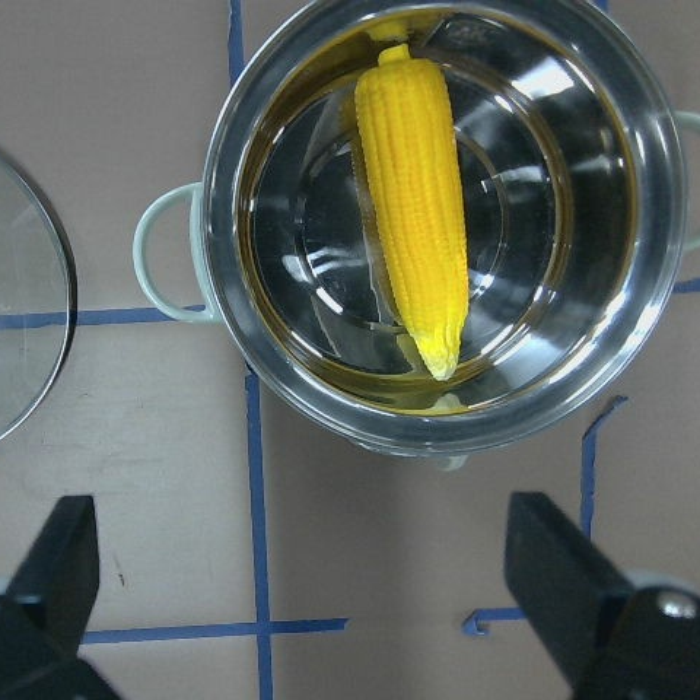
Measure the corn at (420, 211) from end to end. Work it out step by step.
True size: about 18.6 cm
Edges: (392, 49), (449, 376)
Size in the image = sqrt((449 - 392)^2 + (376 - 49)^2) = 332 px
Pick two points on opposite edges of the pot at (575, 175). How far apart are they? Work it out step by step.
True size: about 23.7 cm
Edges: (245, 69), (642, 344)
Size in the image = sqrt((642 - 245)^2 + (344 - 69)^2) = 483 px
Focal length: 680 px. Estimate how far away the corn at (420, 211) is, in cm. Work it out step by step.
Distance from the camera = focal length * true size / size in the image = 680 * 18.6 / 332 = 38.1 cm
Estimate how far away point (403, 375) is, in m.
0.428
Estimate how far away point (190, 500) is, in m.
0.489
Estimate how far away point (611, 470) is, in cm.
48.9
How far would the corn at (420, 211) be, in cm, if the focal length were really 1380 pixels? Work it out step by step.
Distance from the camera = focal length * true size / size in the image = 1380 * 18.6 / 332 = 77.3 cm
